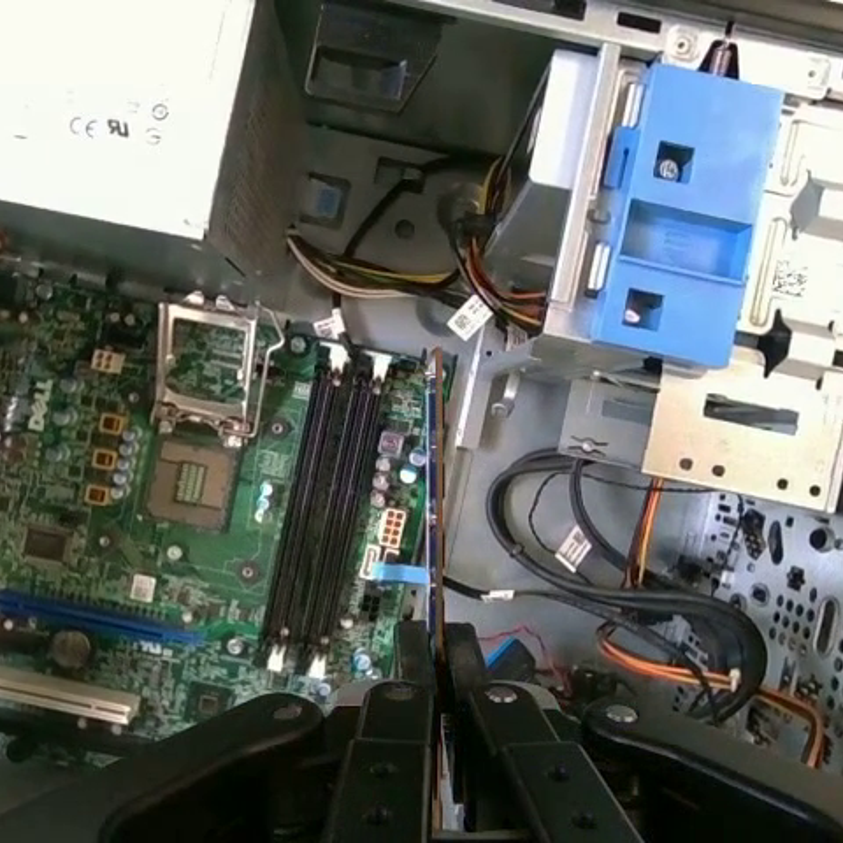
A grasp on the blue drive bracket at [685, 171] requires a jaw opening of about forty-four millimetres.
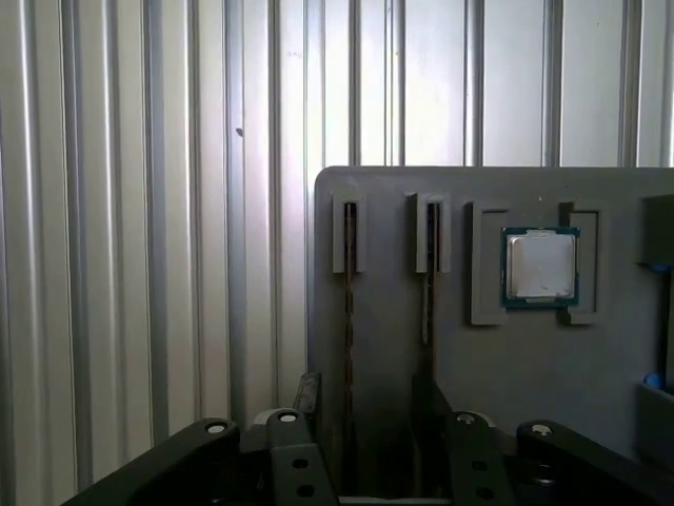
A grasp on the small square silver CPU chip requires a jaw opening of about thirty-four millimetres.
